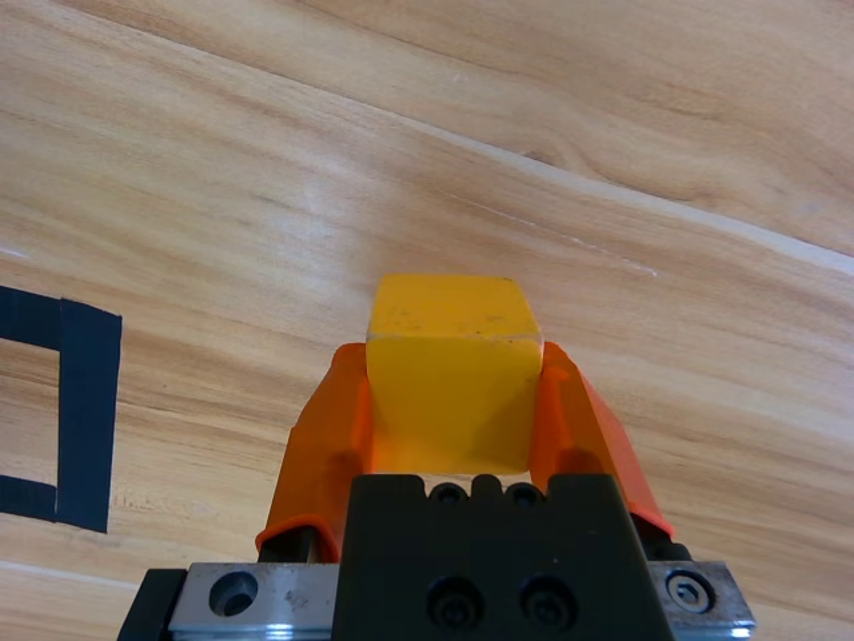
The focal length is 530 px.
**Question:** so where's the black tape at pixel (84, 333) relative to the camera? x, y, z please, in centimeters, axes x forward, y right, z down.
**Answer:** (17.7, -11.7, 0.1)

